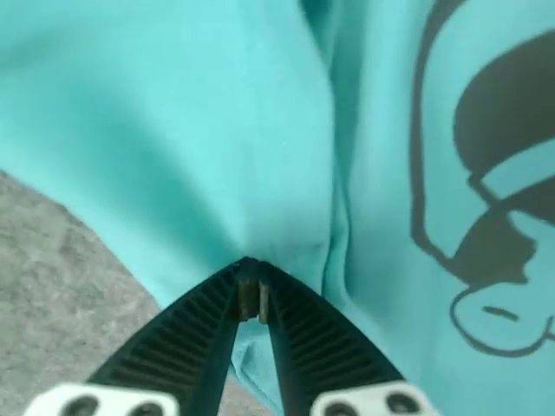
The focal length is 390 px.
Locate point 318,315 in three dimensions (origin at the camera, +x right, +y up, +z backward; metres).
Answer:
(0.009, -0.028, -0.102)

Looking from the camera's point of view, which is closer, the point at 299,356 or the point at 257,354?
the point at 299,356

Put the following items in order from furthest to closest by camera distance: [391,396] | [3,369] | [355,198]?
[3,369] > [355,198] > [391,396]

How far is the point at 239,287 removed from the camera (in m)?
0.117

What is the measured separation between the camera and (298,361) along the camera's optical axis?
3.45 inches

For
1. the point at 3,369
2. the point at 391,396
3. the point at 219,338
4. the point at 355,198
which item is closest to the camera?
the point at 391,396

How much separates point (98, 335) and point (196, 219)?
66 millimetres

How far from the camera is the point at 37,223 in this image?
4.56 inches

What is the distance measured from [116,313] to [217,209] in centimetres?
5.5

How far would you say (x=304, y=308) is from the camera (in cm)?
10.5

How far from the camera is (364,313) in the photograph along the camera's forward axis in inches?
5.74

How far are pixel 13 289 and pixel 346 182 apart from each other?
12.1 cm

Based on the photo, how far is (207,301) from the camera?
107mm

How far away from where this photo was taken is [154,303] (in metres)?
0.133

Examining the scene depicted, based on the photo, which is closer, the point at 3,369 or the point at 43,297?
the point at 43,297

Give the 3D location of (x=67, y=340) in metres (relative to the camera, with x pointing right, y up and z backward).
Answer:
(-0.086, -0.052, -0.154)

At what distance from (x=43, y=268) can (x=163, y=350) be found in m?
0.066

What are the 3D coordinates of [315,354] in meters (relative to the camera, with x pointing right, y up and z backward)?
(0.007, -0.033, -0.089)

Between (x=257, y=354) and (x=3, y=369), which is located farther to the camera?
(x=3, y=369)

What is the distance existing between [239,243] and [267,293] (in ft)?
0.075

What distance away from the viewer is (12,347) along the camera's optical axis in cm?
16.3

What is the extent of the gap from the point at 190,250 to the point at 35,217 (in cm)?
4.6

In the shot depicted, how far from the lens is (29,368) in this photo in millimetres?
173
